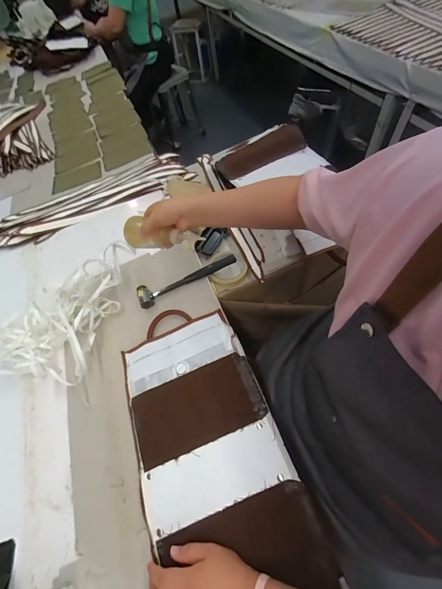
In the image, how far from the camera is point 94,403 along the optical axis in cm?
48.3

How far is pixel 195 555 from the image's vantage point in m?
0.337

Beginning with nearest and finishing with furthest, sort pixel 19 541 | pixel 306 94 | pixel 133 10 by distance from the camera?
pixel 19 541 → pixel 306 94 → pixel 133 10

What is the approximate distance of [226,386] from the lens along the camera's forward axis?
0.453 m

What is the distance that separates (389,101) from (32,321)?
59.01 inches

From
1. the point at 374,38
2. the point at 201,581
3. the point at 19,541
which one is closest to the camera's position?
the point at 201,581

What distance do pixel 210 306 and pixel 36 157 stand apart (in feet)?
3.373

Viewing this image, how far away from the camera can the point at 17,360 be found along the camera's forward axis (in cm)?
50.8

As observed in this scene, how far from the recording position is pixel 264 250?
619mm

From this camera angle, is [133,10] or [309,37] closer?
[309,37]

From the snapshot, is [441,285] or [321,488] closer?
[441,285]

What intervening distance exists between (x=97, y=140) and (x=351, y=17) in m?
1.256

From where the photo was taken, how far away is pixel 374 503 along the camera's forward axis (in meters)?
0.347

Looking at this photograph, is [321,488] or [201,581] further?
[321,488]

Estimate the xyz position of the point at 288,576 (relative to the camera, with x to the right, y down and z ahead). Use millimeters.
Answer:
(87, 366, 321)

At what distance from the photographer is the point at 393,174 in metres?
0.215

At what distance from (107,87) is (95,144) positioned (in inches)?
20.62

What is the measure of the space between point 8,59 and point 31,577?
2860mm

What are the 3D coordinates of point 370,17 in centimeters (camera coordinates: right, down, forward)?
(66.4, -123.3, 110.2)

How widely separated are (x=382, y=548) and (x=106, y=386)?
52.4cm

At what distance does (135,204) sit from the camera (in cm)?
73.7

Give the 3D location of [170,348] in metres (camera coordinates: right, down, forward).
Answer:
(-0.102, 0.110, 0.504)

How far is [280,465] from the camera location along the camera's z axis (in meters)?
0.380
